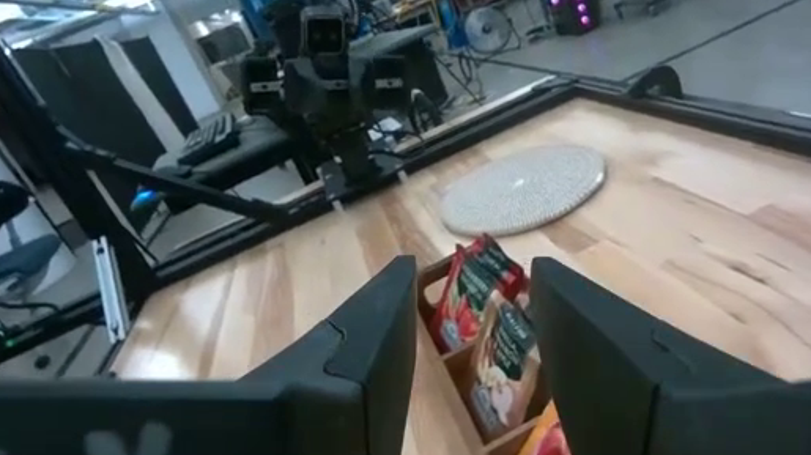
Aim at the wooden tray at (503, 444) image vertical direction ... down
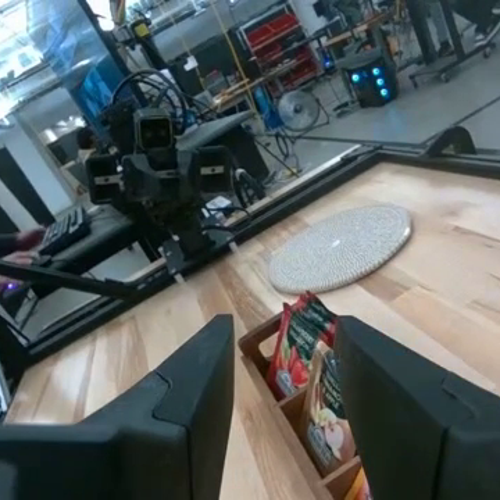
Aim at the wooden tray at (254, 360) image vertical direction ... down
